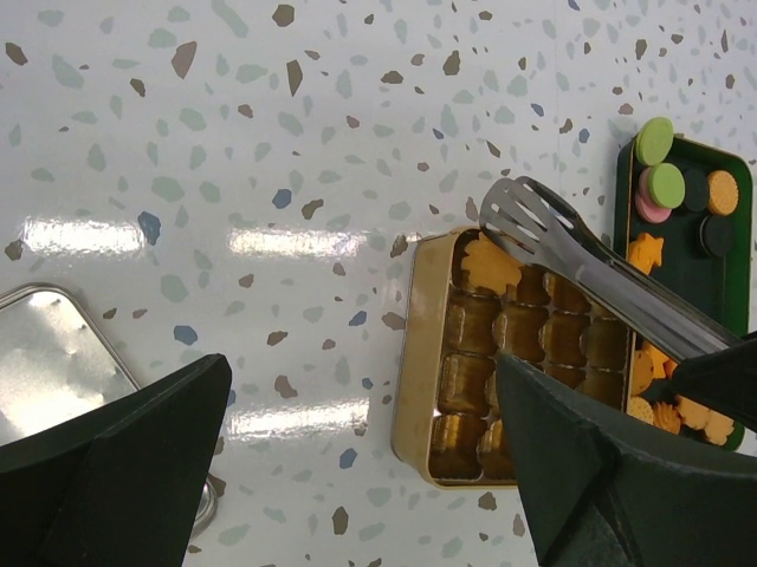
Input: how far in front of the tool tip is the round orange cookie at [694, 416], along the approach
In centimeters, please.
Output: About 12.2 centimeters.
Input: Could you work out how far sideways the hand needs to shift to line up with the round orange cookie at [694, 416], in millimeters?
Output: I'd say 314 millimeters to the right.
